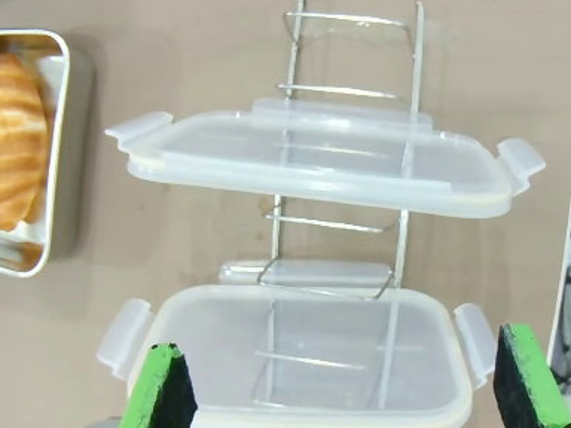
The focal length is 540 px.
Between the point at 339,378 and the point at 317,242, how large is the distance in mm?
124

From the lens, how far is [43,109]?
41.9 cm

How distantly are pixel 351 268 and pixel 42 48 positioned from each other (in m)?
0.308

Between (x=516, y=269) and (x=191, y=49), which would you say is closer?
(x=516, y=269)

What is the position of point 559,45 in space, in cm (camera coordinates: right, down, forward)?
(19.0, -12.1, 33.4)

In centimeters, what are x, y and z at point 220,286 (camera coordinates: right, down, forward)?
(-4.6, 5.0, 37.5)

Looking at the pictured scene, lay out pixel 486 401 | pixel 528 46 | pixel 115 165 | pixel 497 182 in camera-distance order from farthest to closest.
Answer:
pixel 115 165 > pixel 486 401 > pixel 528 46 > pixel 497 182

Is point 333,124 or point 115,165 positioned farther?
point 115,165

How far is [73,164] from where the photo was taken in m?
0.402

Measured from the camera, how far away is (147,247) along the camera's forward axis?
0.415 metres

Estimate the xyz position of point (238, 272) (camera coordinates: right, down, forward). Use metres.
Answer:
(-0.035, 0.043, 0.397)

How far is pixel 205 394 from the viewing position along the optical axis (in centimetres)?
26.7

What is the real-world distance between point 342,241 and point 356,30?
0.492ft

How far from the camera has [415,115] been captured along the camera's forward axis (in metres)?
0.360

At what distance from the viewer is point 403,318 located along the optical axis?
34.1 cm

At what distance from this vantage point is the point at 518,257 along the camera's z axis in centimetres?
35.6

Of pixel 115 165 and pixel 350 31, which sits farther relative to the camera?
pixel 115 165

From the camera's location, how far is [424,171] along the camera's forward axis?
226 mm

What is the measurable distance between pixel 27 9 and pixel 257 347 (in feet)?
1.156

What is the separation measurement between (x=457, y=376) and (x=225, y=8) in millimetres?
299

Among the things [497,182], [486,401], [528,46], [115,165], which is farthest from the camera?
[115,165]

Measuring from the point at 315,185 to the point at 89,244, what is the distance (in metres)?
0.275

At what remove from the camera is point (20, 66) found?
0.403 metres
